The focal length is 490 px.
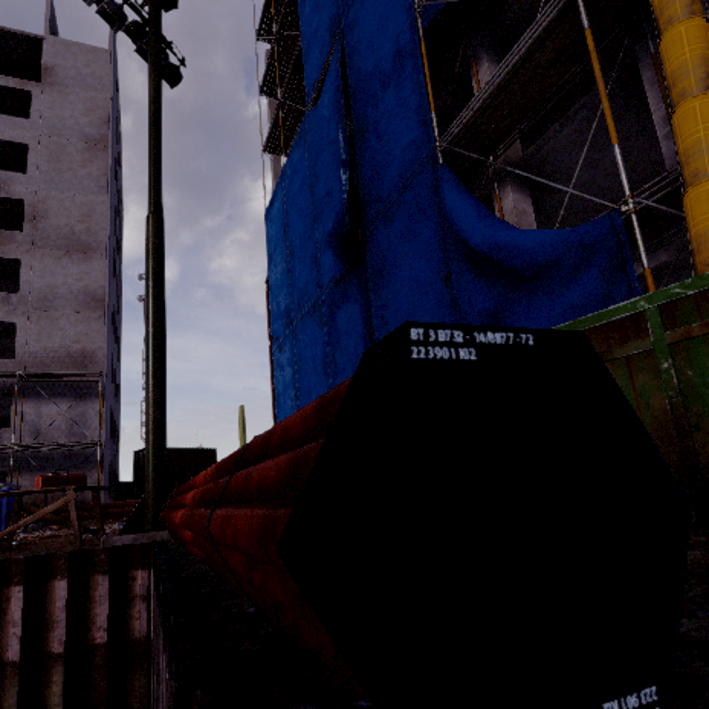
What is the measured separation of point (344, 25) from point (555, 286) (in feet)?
45.7

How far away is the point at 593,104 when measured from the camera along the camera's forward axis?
33.2 feet

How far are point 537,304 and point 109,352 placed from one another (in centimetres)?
3045

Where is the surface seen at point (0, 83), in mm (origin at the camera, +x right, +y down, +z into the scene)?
(-22699, -17320, 31983)

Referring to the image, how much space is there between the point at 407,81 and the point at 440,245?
4835 millimetres

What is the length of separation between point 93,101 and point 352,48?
1027 inches

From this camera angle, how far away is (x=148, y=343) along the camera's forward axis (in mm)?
8452

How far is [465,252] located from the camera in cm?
1047

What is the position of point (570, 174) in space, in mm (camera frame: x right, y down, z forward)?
(5323, -4387, 12336)

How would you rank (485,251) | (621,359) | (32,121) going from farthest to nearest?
(32,121) > (485,251) > (621,359)

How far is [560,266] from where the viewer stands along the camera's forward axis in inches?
307

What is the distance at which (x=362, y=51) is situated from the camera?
51.1 feet

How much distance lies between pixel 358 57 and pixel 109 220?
23004 millimetres

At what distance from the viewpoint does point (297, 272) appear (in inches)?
853

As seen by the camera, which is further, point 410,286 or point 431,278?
point 410,286

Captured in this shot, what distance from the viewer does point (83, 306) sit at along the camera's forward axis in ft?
98.2

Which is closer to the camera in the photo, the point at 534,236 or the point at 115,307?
the point at 534,236

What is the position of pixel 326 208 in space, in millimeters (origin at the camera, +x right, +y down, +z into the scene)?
(-1004, -5137, 17621)

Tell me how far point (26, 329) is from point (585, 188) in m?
29.6

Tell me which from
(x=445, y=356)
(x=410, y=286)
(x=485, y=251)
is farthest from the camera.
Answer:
(x=410, y=286)

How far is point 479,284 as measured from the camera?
9.91m

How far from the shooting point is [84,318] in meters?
29.8

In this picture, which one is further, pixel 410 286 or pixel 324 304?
pixel 324 304
